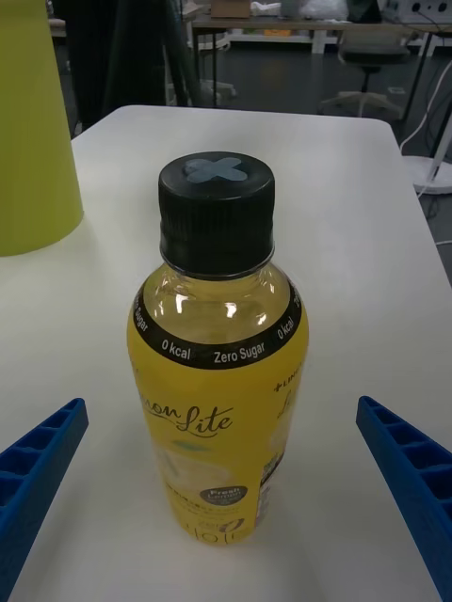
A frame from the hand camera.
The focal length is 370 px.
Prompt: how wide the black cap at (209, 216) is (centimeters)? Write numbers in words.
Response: three centimetres

